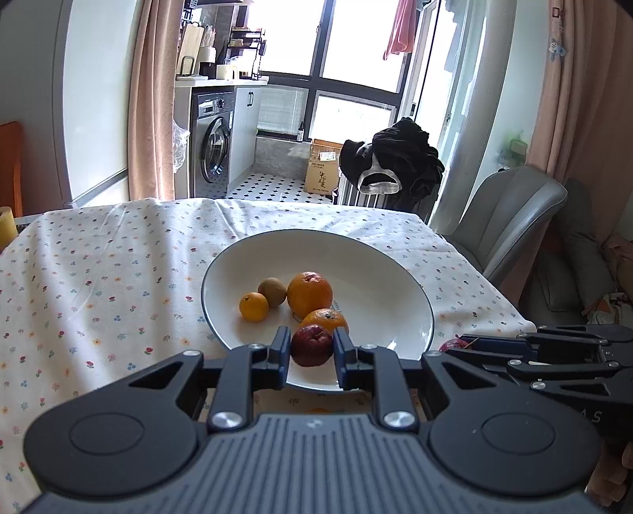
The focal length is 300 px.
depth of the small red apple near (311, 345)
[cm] 13.2 cm.
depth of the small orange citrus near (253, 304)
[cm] 24.4 cm.
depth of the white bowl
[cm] 28.9 cm.
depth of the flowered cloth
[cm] 25.0 cm.
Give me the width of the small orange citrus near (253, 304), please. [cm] 2.5 cm.
